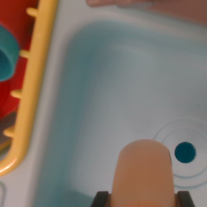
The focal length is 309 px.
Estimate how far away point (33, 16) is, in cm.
18.6
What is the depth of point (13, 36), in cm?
18.4
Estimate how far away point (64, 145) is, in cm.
23.8
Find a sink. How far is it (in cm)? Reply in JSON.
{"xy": [81, 73], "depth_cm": 23.0}
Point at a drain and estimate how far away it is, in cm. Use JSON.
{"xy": [185, 152], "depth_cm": 25.9}
